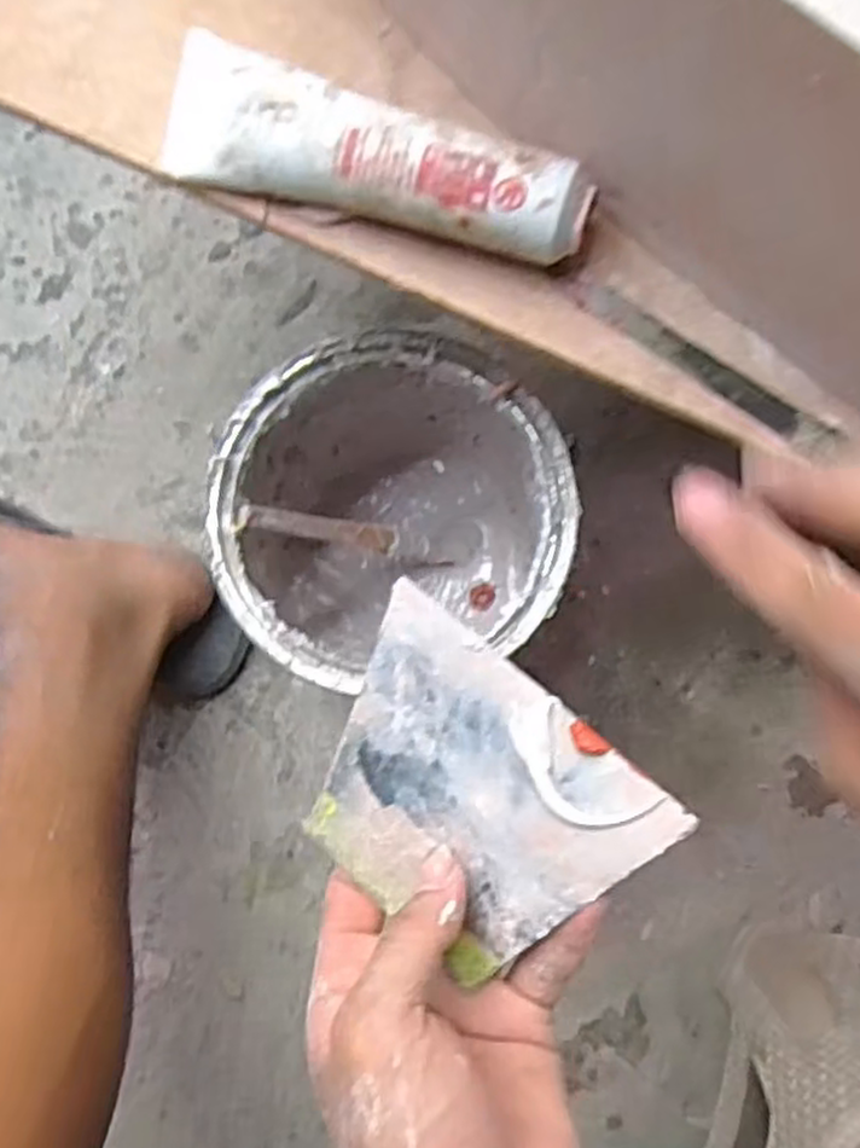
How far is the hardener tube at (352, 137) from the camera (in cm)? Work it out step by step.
Edges: (171, 98), (594, 199)
Real size: about 16.3 cm
Size in pixels = sqrt((594 - 171)^2 + (199 - 98)^2) = 435 px
Focal length: about 880 px
Distance from the camera = focal length * real size / size in pixels = 880 * 16.3 / 435 = 33.0 cm
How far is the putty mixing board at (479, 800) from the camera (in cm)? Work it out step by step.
Edges: (394, 583), (690, 835)
Real size: about 12.7 cm
Size in pixels = sqrt((690 - 394)^2 + (835 - 583)^2) = 389 px
Distance from the camera = focal length * real size / size in pixels = 880 * 12.7 / 389 = 28.7 cm
